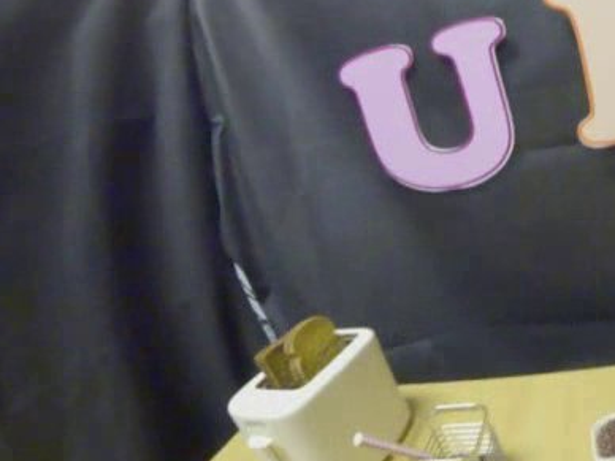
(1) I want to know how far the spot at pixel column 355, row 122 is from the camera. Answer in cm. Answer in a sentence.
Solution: As far as I can tell, the spot at pixel column 355, row 122 is 96.5 centimetres from the camera.
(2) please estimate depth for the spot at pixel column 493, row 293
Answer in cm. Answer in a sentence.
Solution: Relative to the camera, the spot at pixel column 493, row 293 sits at a depth of 87.3 centimetres.
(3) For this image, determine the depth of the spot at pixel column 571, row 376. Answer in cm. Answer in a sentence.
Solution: The spot at pixel column 571, row 376 is at a depth of 62.2 centimetres.
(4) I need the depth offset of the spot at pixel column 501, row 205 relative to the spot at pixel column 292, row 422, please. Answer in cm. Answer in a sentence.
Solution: From the viewpoint, the spot at pixel column 501, row 205 is farther than the spot at pixel column 292, row 422 by approximately 30.0 centimetres.
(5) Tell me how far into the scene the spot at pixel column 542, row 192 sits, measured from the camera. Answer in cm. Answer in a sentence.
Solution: Looking through the camera, the spot at pixel column 542, row 192 is about 77.1 centimetres away.
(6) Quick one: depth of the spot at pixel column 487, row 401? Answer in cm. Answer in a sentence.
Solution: Seen from the camera, the spot at pixel column 487, row 401 lies at a depth of 64.7 centimetres.
